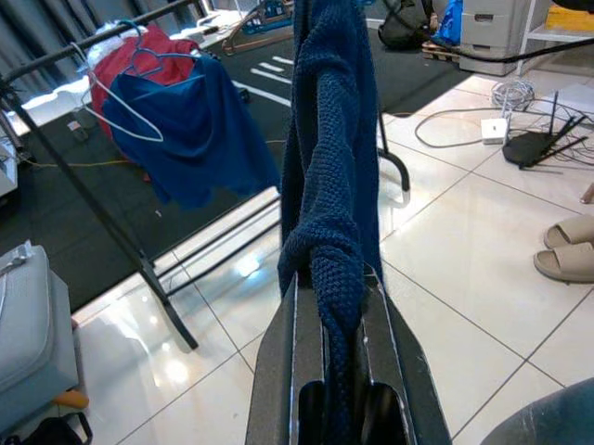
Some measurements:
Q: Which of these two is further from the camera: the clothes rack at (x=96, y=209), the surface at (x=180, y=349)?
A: The surface at (x=180, y=349)
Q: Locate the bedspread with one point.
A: Not in this picture
